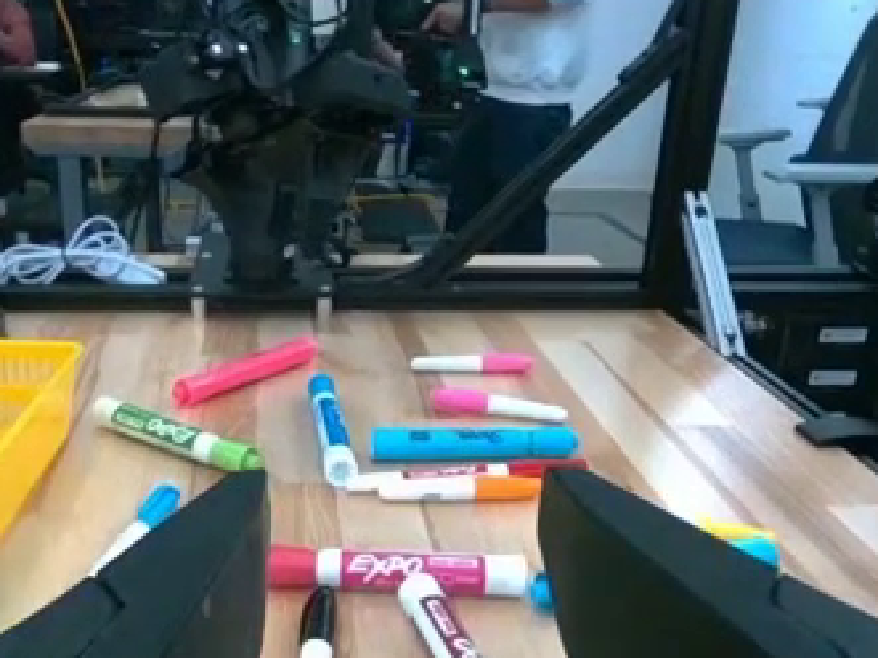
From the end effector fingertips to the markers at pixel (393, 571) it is 28.2 cm.
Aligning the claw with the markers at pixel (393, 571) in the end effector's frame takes 1.5 cm to the right and 16.2 cm down.
